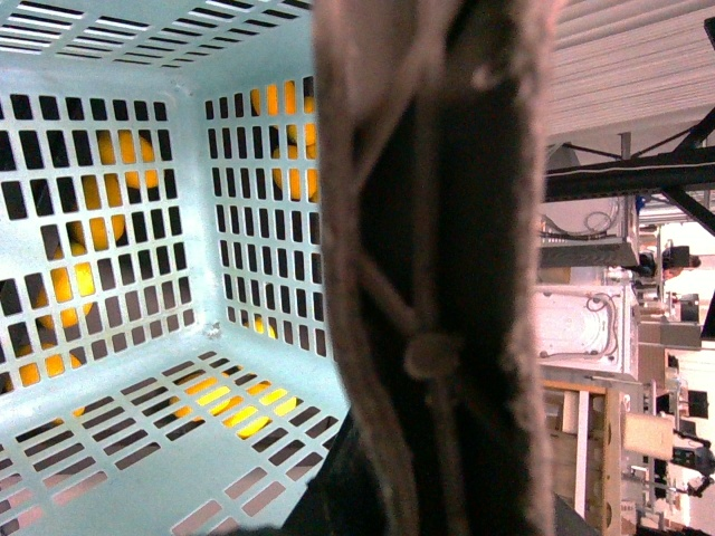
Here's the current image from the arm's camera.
Relative to the camera, the spot at (111, 151) sits at a depth of 10.9 in.
Relative to the camera, the spot at (256, 371) sits at a depth of 12.5 in.
Relative to the camera, the spot at (221, 259) sits at a depth of 13.4 in.
Relative to the camera, the spot at (75, 446) sits at a depth of 10.1 in.
Relative to the camera, the spot at (66, 170) sits at a depth of 10.2 in.
